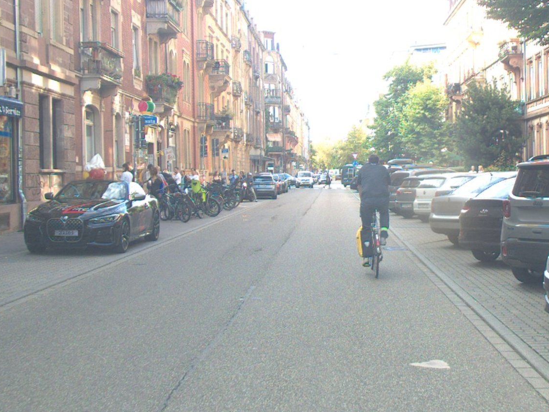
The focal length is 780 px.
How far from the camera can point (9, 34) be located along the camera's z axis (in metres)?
20.4

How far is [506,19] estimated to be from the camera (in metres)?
16.5

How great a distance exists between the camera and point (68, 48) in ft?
79.6

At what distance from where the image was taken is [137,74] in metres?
33.2

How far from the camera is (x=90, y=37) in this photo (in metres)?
27.1

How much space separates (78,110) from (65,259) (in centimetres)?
1189

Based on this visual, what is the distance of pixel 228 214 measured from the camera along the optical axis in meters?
30.8

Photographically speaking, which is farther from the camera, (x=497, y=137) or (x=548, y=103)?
(x=497, y=137)

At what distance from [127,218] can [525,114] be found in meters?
36.4

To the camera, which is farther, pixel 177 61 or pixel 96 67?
pixel 177 61

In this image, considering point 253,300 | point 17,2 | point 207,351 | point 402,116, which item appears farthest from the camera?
point 402,116

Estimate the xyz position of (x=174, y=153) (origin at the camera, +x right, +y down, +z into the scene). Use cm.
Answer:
(-456, -231, 3652)

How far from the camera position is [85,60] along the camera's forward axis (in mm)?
26260

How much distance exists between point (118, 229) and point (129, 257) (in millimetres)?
702

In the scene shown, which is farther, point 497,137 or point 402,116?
point 402,116

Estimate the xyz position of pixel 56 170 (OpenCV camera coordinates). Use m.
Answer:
(-6.36, -1.02, 23.75)

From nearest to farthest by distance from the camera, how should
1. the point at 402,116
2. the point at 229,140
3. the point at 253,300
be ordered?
the point at 253,300, the point at 229,140, the point at 402,116

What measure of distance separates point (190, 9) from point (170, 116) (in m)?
10.6

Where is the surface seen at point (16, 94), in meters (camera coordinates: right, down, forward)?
(-6.51, -2.71, 20.50)

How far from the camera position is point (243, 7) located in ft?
230

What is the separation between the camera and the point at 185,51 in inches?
1709

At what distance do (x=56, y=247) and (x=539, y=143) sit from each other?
35.4m

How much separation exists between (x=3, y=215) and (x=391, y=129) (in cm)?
5721
